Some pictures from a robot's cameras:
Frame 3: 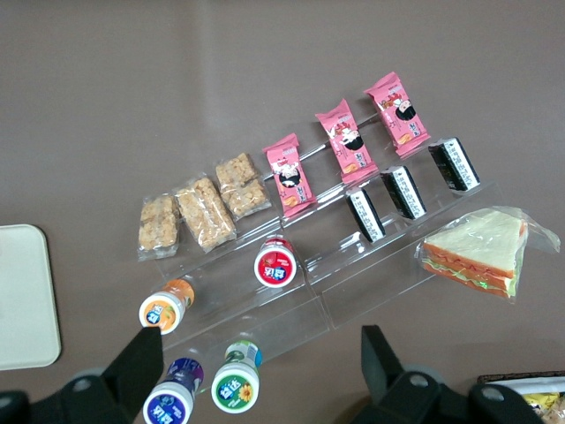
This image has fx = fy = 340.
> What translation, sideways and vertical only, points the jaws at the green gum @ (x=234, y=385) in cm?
5.2 cm left and 17.8 cm down
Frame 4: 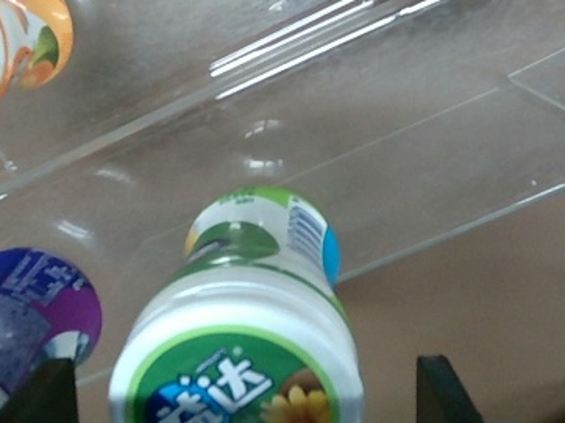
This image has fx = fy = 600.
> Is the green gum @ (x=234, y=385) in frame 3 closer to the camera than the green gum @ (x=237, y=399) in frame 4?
no
